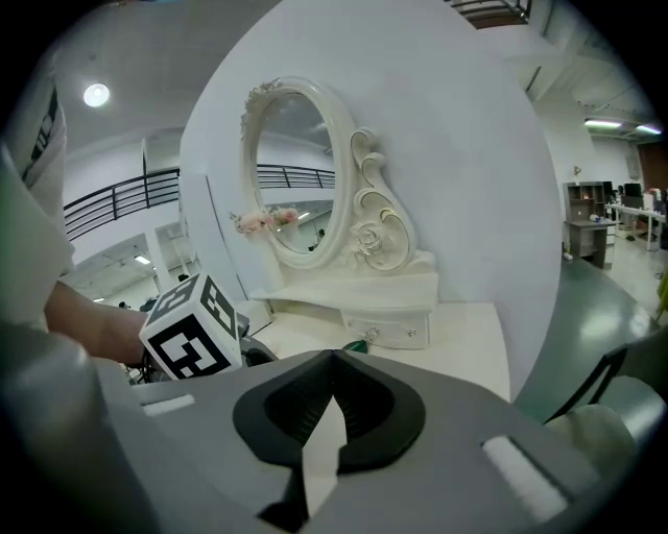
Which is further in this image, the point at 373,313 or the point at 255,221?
the point at 255,221

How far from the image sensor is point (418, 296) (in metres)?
0.24

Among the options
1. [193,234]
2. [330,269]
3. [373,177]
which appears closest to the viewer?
[373,177]

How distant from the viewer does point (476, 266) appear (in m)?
0.26

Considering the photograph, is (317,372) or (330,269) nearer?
(317,372)

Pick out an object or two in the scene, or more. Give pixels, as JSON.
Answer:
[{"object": "ornate oval mirror", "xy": [297, 172]}]

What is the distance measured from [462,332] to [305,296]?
1.193ft

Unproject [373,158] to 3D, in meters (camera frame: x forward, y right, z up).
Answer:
(0.274, 0.079, 0.229)

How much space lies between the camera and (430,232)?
11.90 inches

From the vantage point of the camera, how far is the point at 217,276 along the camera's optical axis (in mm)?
1140

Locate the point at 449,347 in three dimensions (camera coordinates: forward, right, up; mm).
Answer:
(214, 193, -129)

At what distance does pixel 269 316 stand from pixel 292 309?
0.314ft

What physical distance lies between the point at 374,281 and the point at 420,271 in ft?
0.35

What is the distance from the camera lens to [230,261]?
121.4 cm

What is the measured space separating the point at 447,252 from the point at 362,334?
0.25 metres

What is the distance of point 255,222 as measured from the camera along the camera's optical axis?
0.52 metres

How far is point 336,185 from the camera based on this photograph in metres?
0.35

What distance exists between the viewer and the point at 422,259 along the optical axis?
0.984ft
